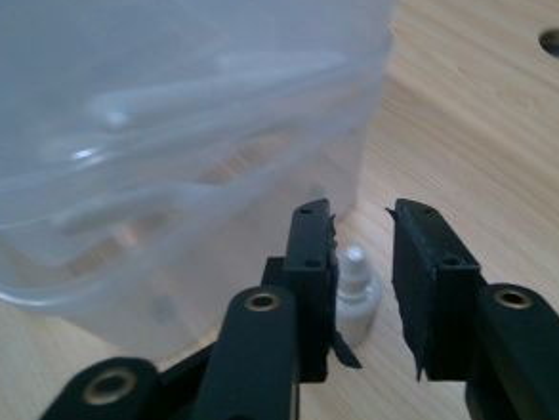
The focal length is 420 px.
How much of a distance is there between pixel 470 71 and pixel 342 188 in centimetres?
18.4

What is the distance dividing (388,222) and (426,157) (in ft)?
0.208

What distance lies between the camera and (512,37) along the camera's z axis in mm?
356

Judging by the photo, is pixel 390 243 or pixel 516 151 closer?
pixel 390 243

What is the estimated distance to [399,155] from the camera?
0.957ft

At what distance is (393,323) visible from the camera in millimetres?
227

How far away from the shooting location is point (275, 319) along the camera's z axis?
0.067 meters

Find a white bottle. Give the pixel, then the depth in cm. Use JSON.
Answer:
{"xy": [355, 291], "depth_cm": 17.3}

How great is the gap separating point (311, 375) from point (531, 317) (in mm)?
41

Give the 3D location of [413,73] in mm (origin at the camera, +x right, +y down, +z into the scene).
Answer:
(113, -116, 338)

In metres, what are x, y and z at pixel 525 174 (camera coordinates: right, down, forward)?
(0.174, -0.025, 0.273)

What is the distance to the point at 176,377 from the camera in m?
0.065

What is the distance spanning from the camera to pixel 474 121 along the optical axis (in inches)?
11.98

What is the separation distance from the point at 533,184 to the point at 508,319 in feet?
0.829

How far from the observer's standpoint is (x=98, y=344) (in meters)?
0.239

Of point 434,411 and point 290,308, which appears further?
point 434,411

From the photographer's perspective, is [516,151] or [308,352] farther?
[516,151]

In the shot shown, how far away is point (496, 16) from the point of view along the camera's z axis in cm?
37.3
